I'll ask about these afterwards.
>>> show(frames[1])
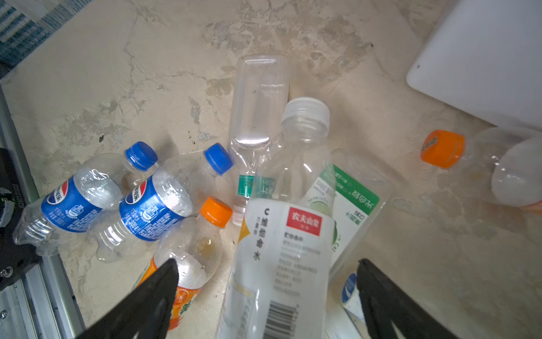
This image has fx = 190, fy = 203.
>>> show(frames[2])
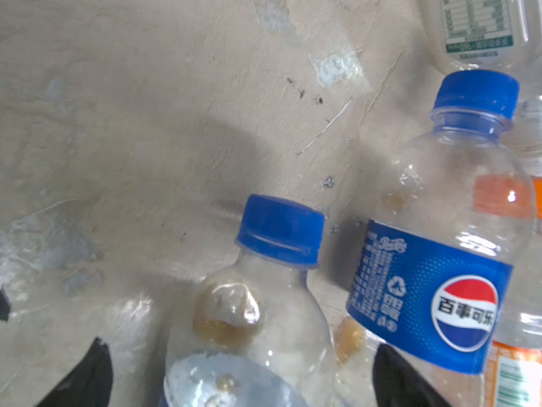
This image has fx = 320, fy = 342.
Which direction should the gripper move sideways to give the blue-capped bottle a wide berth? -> left
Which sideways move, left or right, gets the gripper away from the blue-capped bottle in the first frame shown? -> right
